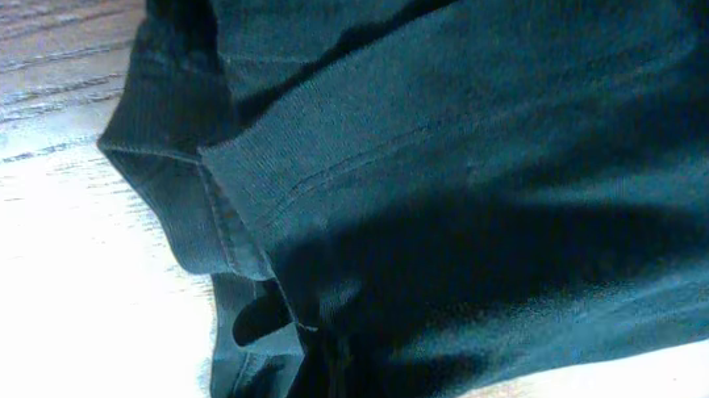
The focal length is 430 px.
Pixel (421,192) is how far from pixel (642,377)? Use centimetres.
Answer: 25.1 cm
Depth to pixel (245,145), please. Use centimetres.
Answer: 10.8 cm
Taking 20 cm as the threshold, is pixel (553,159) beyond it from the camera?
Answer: no
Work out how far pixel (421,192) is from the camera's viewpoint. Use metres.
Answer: 0.131 m
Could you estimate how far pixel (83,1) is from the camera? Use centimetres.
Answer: 8.5 cm
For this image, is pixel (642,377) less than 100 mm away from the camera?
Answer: no
